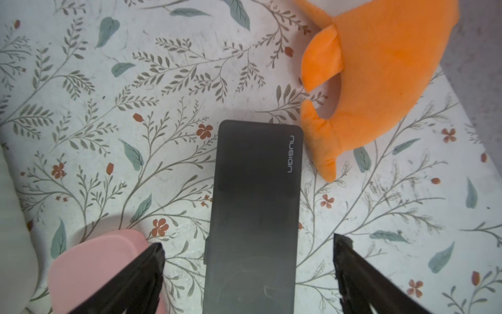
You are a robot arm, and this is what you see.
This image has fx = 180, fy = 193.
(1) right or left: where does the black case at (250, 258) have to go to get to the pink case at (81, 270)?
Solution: left
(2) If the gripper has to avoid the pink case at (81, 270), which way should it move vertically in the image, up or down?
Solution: up
